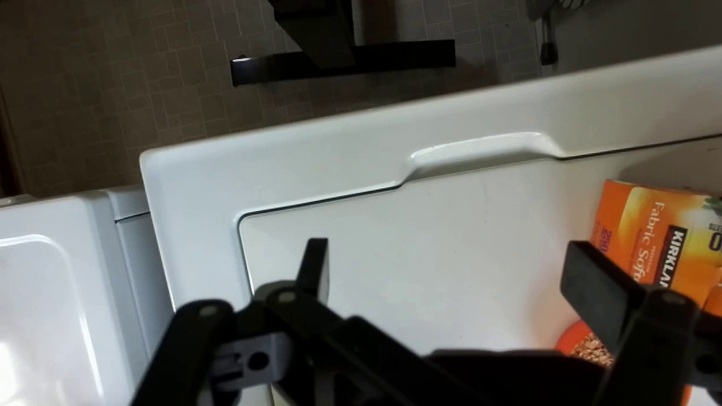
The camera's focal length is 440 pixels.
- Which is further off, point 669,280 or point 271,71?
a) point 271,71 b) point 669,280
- a)
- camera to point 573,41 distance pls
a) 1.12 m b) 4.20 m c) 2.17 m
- a)
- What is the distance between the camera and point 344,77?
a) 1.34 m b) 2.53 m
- a)
